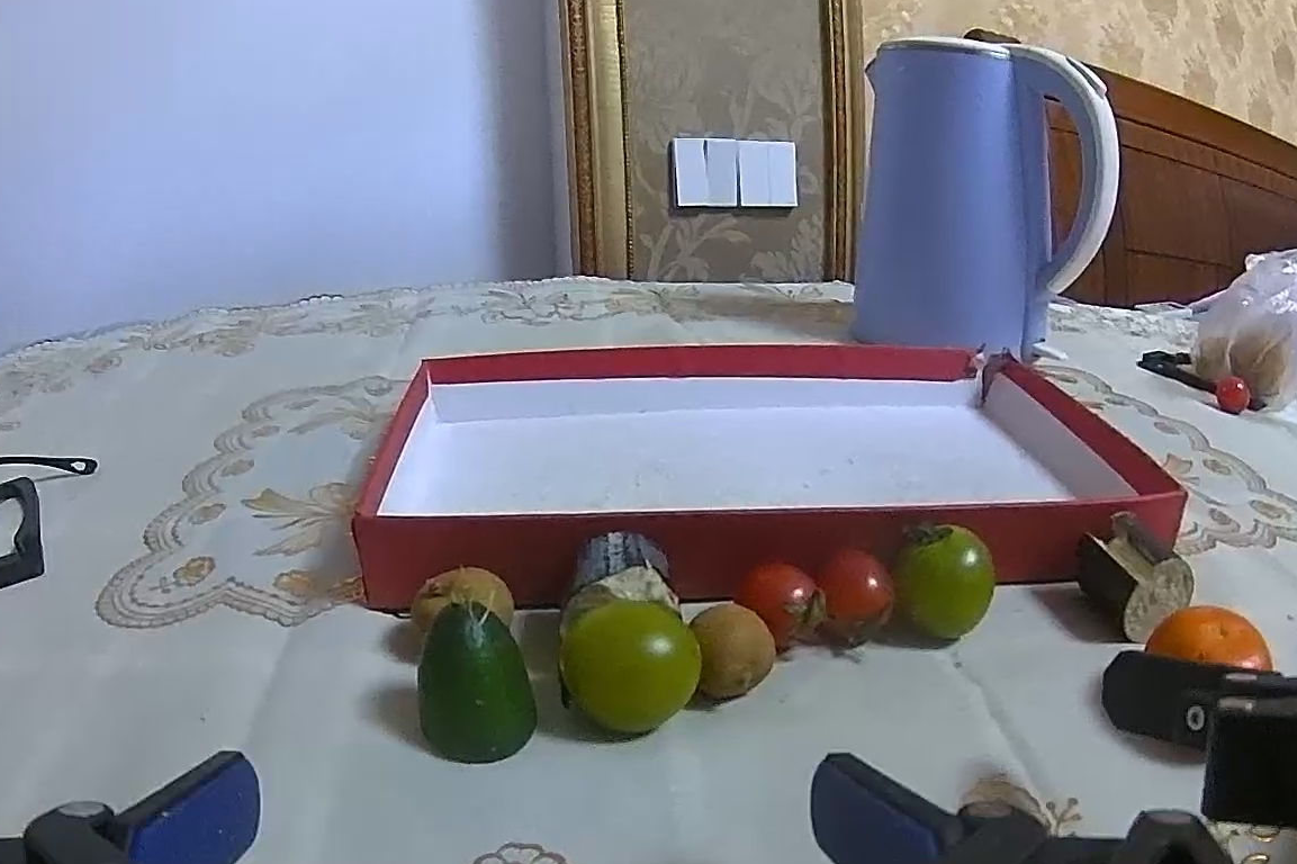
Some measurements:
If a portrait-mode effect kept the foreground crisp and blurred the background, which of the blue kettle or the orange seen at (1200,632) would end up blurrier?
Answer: the blue kettle
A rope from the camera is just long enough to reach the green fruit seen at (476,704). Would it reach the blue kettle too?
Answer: no
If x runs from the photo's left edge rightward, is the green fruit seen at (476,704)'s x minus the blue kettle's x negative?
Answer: yes
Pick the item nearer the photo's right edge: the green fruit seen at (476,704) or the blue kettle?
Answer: the blue kettle
